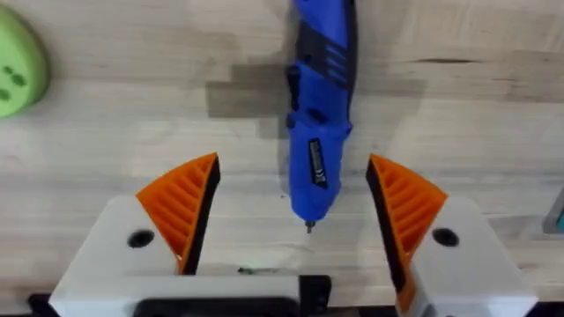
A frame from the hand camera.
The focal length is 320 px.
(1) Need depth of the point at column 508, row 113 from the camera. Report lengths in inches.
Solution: Approximately 11.9 in.
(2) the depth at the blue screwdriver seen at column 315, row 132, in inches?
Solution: The blue screwdriver seen at column 315, row 132 sits about 9.9 in away.
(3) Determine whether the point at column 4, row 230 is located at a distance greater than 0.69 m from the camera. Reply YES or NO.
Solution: NO
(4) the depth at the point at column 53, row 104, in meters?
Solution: Somewhere near 0.266 m.
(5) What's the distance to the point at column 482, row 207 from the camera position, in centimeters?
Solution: The camera is 36.7 cm from the point at column 482, row 207.
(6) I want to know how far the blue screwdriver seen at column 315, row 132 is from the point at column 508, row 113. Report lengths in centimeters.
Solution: I'd say 19.6 cm.
